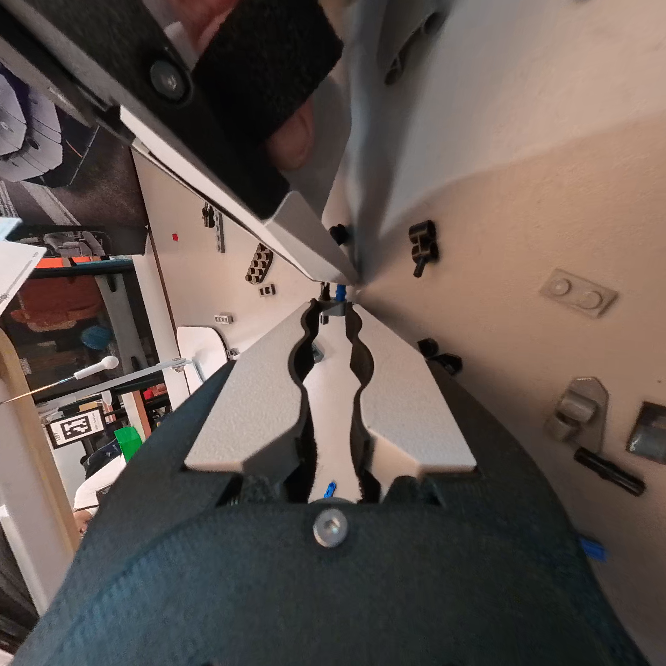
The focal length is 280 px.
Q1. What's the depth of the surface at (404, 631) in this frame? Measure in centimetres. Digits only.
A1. 3.9

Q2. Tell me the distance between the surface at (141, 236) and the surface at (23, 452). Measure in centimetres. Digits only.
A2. 30.3

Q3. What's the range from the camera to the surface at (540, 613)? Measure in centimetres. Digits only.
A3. 4.0

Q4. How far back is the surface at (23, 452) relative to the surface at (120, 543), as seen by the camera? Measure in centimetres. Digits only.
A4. 17.0

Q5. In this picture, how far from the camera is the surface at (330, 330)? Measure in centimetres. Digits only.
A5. 17.1

